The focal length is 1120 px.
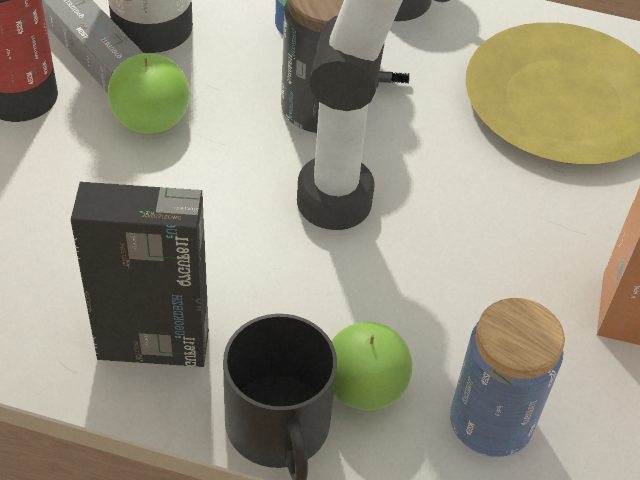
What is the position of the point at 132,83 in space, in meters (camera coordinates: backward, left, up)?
(-1.067, 0.179, 0.149)

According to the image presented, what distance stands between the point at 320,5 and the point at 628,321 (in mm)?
396

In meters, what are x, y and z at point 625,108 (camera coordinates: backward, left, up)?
(-1.171, -0.320, 0.138)

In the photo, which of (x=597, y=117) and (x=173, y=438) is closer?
(x=173, y=438)

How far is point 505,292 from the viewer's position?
101.9 cm

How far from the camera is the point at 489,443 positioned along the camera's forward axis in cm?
89.2

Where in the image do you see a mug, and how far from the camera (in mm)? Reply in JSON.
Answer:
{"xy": [281, 378], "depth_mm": 945}

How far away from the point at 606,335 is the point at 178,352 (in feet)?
1.233

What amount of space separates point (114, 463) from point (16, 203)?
810mm

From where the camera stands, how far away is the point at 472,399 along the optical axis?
86.5 cm

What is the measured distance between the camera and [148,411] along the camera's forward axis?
3.029ft

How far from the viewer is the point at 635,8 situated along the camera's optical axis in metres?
2.542

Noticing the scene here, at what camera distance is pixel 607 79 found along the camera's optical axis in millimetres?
1200

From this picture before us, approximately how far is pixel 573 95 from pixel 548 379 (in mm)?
448

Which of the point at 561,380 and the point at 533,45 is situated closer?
the point at 561,380

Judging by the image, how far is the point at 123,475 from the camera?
175.4 cm

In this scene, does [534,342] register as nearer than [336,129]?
Yes

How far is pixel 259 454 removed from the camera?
884 millimetres

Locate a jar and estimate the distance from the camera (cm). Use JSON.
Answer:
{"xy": [506, 376], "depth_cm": 82.3}
